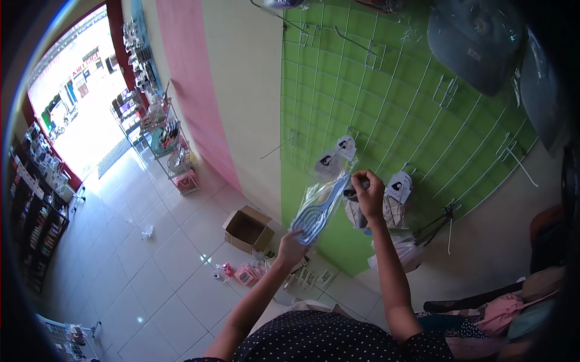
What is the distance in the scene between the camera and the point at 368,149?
0.47 meters

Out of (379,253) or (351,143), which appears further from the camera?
(351,143)

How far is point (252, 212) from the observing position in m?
1.28

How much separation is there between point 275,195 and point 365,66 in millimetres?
961

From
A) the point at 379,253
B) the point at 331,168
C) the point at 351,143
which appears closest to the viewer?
the point at 379,253

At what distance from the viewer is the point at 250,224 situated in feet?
4.33

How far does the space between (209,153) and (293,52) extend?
124.7 cm

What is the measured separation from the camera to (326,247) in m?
1.22

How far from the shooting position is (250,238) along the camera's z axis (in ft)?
4.65

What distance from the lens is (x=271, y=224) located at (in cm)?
122.3

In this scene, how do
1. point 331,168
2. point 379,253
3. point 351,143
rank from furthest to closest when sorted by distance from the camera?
point 351,143, point 331,168, point 379,253

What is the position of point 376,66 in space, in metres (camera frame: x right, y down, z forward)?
(0.173, -0.245, 0.289)

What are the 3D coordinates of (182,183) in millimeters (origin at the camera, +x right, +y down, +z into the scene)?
(-951, -33, 1434)

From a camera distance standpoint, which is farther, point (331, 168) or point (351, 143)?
point (351, 143)

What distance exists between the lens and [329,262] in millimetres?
1236

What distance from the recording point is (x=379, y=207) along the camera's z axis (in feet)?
1.16

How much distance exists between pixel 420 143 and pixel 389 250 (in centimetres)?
24.6

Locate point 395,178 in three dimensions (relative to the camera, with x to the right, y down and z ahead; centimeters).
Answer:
(26.6, -2.3, 42.2)

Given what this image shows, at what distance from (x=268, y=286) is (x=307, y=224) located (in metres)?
0.19

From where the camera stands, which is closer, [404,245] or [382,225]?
[382,225]

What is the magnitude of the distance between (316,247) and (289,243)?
33.57 inches

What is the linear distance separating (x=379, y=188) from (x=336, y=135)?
0.21m

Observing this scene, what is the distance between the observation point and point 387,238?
1.085 ft
